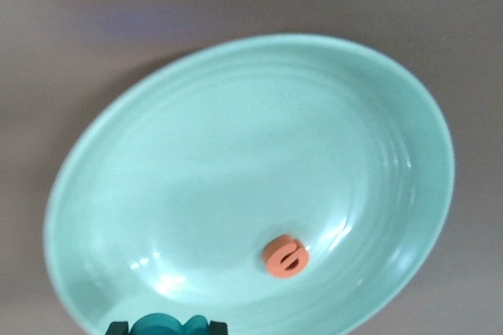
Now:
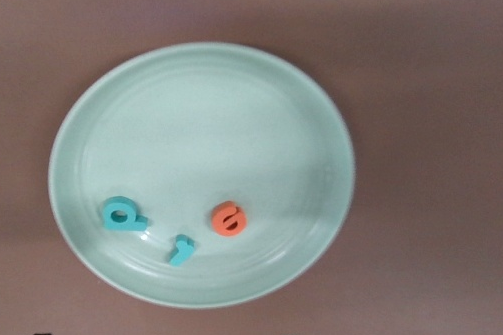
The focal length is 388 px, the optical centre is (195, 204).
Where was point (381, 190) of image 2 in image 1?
[471, 185]
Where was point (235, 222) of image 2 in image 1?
[296, 260]
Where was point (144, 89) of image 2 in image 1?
[158, 116]
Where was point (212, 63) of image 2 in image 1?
[250, 64]
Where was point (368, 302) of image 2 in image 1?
[453, 311]
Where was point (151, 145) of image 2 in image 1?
[176, 186]
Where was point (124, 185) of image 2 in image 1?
[147, 241]
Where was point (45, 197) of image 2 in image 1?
[47, 273]
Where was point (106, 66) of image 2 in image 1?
[99, 93]
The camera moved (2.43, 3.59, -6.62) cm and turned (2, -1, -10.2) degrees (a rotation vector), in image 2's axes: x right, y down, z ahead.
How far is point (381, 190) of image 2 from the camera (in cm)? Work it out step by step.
Same point in image 1: (471, 185)
Lens distortion: small
Corrected for the turn = (471, 185) rotated by (-2, 1, 10.2) degrees = (479, 249)
Disparity in x = 479 - 381 = 98 px
Pixels from centre = 479 - 195 = 284 px
Depth = (focal length × move right - pixels from centre × move ahead) / disparity = (388 × 2.43 - 284 × (-6.62)) / 98 = (942.84 - (-1880.08)) / 98 = 2822.92 / 98 = 28.8 cm
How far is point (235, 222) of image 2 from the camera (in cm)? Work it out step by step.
Same point in image 1: (296, 260)
Lens distortion: small
Corrected for the turn = (296, 260) rotated by (-2, 1, 10.2) degrees = (291, 292)
Disparity in y = 292 - 222 = 70 px
Pixels from centre = 292 - 204 = 88 px
Depth = (focal length × move down - pixels from centre × move ahead) / disparity = (388 × 3.59 - 88 × (-6.62)) / 70 = (1392.92 - (-582.56)) / 70 = 1975.48 / 70 = 28.2 cm
